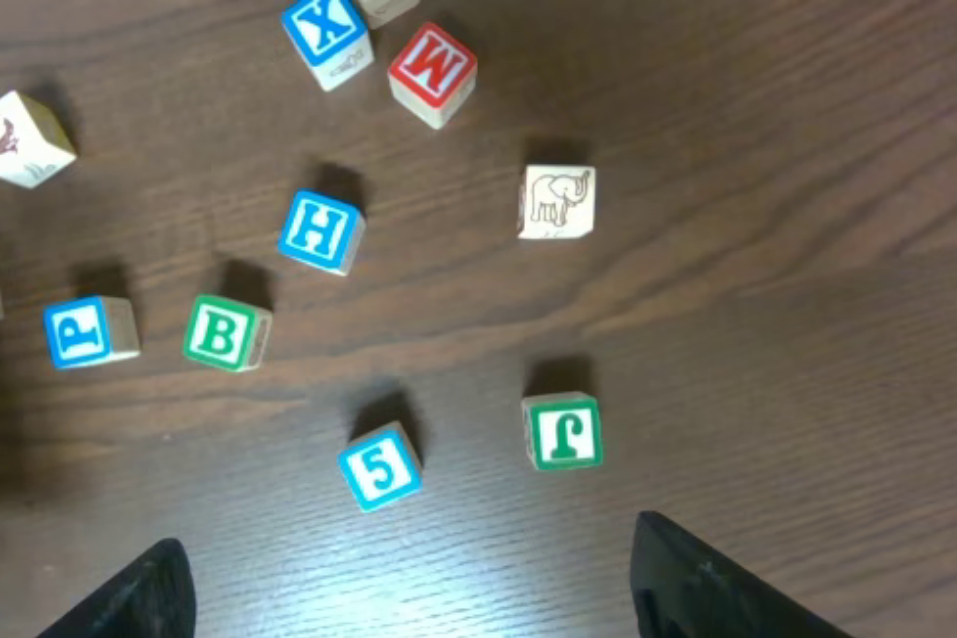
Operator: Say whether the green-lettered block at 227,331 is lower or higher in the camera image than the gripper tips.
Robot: Higher.
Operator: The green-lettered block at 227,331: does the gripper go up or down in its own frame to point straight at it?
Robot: Down.
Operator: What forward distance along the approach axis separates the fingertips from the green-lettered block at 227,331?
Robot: 0.199 meters.
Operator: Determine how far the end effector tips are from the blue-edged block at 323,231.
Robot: 0.216 meters.
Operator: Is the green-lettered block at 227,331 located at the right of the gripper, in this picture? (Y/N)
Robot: N.
